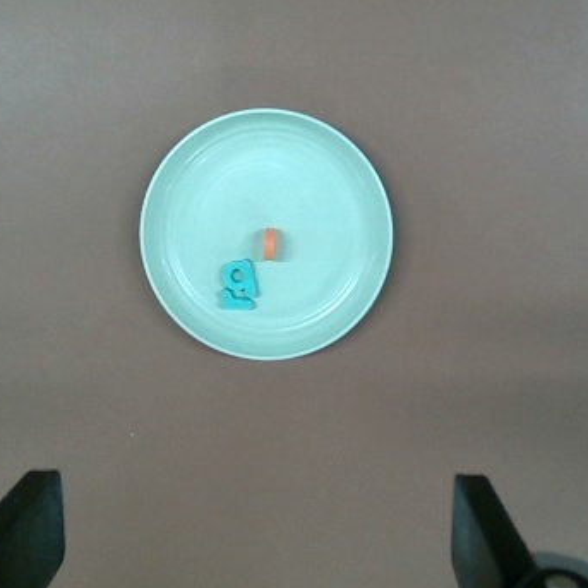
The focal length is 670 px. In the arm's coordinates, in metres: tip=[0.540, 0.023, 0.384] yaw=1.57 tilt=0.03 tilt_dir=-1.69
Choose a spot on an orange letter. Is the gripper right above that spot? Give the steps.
Orange letter: pixel (271, 244)
Where the gripper would land: (303, 268)
Gap right in the image ~ -0.024 m
Gap up in the image ~ 0.021 m
Image right, in the arm's axes = (cos(yaw), sin(yaw)) = (cos(1.57), sin(1.57)) = (0.001, 1.000)
Image up, in the arm's axes = (-sin(yaw), cos(yaw)) = (-1.000, 0.001)
Move = gap right * image right + gap up * image up = -0.024 * (0.001, 1.000) + 0.021 * (-1.000, 0.001) = (-0.021, -0.024) m
New position = tip + move = (0.540, 0.023) + (-0.021, -0.024) = (0.519, -0.001) m
Distance to move = sqrt((-0.021)**2 + (-0.024)**2) = 0.032 m
Lined up (within 0.02 m)? 0.032 >= 0.02, so no
